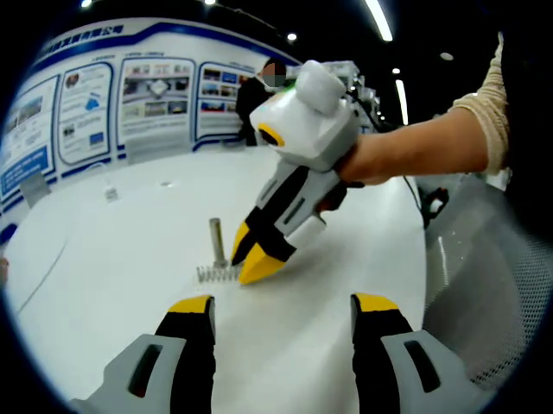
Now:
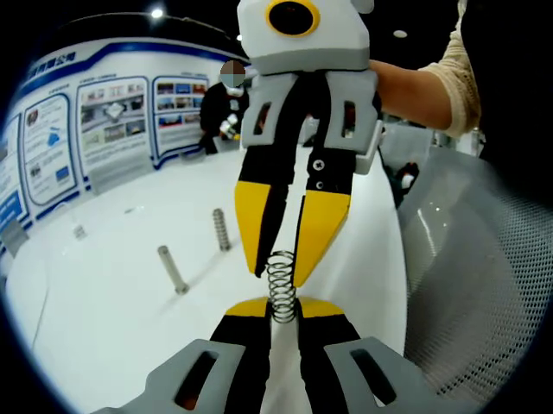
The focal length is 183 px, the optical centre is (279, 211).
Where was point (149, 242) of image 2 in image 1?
[184, 217]
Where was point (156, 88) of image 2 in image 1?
[203, 73]
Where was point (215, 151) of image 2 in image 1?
[255, 144]
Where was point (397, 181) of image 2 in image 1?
[426, 205]
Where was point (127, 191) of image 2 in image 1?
[164, 166]
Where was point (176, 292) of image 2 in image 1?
[214, 266]
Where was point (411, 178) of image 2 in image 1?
[440, 203]
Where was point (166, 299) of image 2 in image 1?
[202, 271]
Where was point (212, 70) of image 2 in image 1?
[260, 64]
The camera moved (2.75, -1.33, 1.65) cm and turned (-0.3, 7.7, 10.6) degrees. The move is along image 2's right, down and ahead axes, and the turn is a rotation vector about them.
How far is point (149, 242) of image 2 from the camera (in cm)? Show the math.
Match in image 1: (184, 217)
Lens distortion: too large to triangulate
Estimated depth ≈ 25.2 cm
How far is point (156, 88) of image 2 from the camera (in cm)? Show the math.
Match in image 1: (203, 73)
Lens distortion: too large to triangulate
Estimated depth ≈ 148.1 cm
